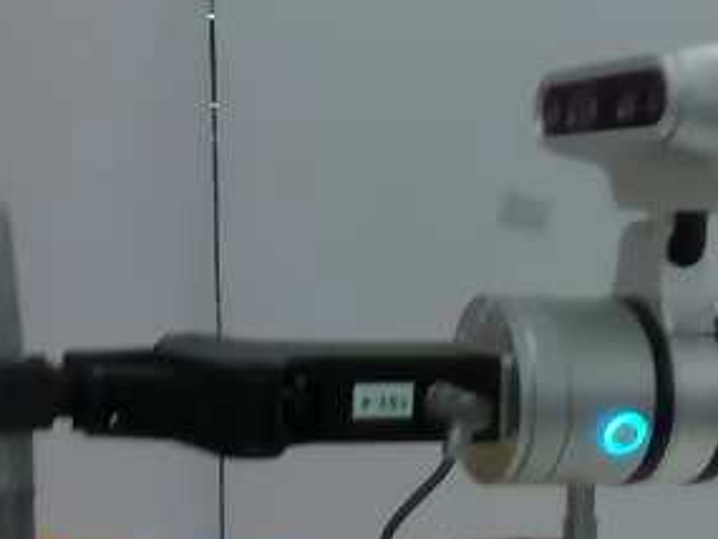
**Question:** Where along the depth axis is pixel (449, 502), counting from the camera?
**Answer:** Roughly 90.5cm.

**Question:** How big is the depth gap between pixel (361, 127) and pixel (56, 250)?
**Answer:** Roughly 12.4cm.

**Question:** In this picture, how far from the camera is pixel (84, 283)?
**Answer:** Roughly 81.8cm.

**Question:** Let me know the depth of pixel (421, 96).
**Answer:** Roughly 90.5cm.

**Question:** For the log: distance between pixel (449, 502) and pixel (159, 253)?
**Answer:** Roughly 22.4cm.

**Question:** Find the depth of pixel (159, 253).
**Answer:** Roughly 89.2cm.

